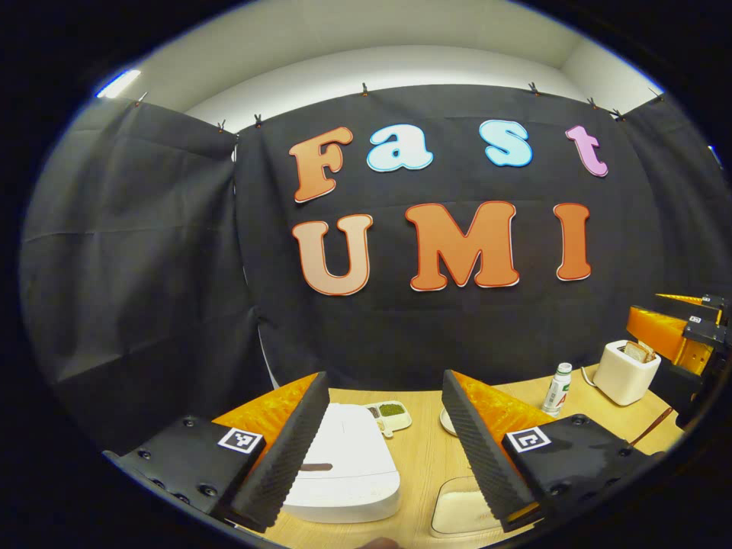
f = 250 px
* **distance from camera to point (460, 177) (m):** 0.694
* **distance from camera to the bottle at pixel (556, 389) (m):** 0.386
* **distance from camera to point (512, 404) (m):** 0.086
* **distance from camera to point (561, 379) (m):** 0.382
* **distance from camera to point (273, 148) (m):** 0.926
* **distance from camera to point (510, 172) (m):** 0.632
